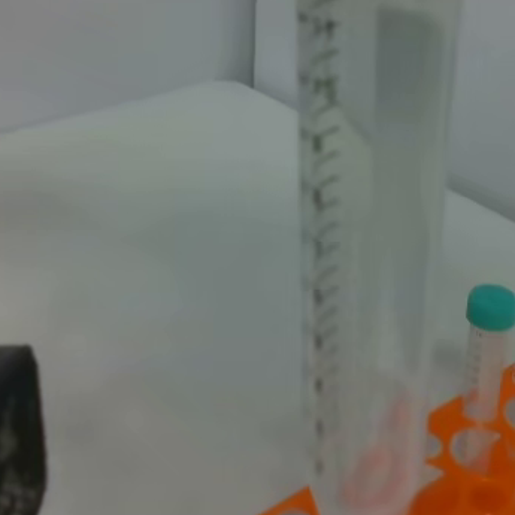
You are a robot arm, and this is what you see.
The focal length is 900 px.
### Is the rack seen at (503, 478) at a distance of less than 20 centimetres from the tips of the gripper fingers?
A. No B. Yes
A

